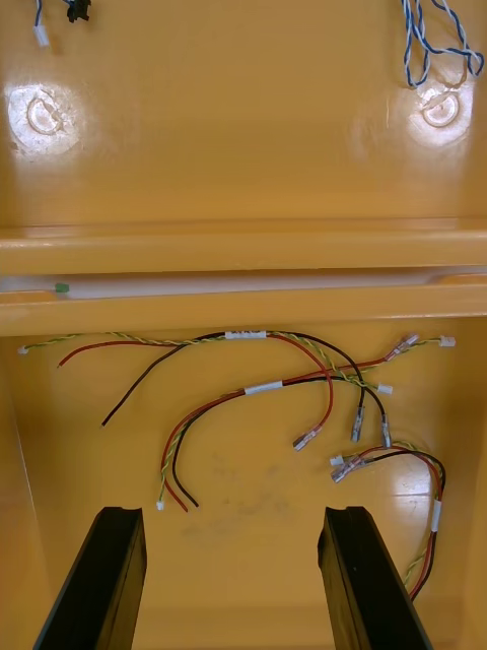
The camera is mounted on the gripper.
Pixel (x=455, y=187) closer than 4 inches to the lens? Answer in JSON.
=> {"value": false}
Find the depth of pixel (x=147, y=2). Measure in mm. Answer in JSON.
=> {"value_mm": 192}
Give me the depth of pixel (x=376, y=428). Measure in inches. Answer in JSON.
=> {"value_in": 9.9}
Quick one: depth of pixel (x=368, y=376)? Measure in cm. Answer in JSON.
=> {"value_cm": 24.3}
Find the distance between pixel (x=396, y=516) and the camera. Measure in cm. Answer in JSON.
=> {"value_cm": 26.9}
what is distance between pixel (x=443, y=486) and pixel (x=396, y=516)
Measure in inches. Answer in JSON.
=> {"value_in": 1.5}
